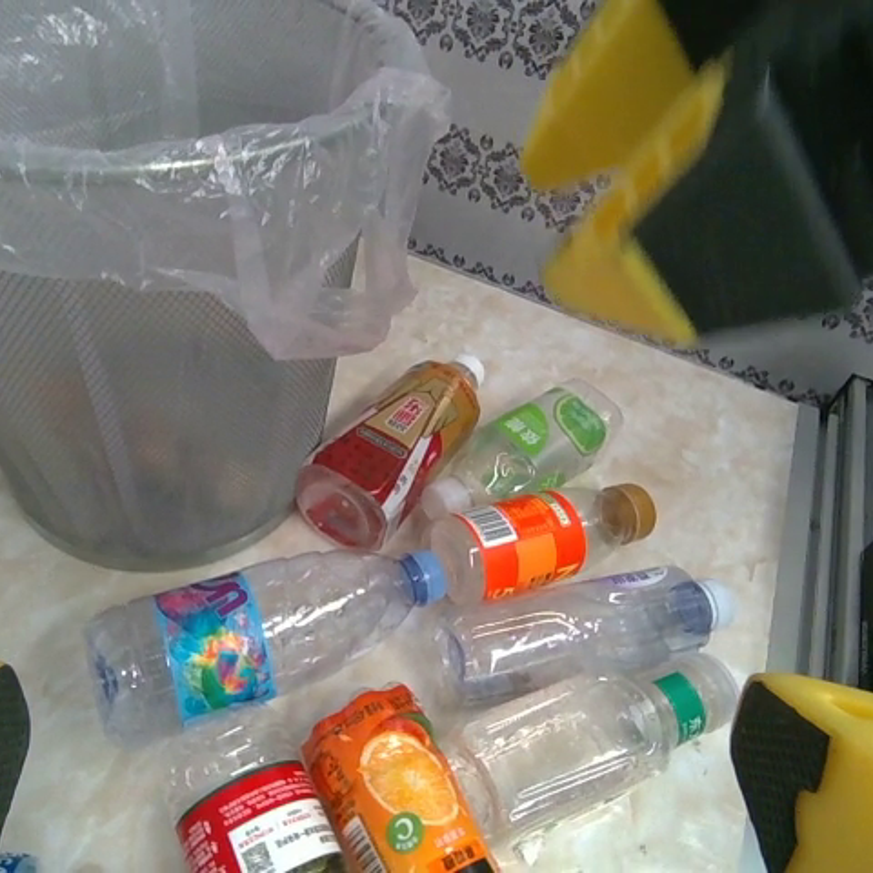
To push the brown cap at (626, 504) away from the orange-label bottle at (388, 786), should I put my hand on the left or right side of the brown cap at (626, 504), as seen from the camera?

Left.

In the camera's image, would moving the brown cap at (626, 504) straight to the left head it toward the orange-label bottle at (388, 786)?

Yes.

In a depth map where nearer surfaces are rendered brighter, which of the brown cap at (626, 504) or the orange-label bottle at (388, 786) would appear brighter?

The orange-label bottle.

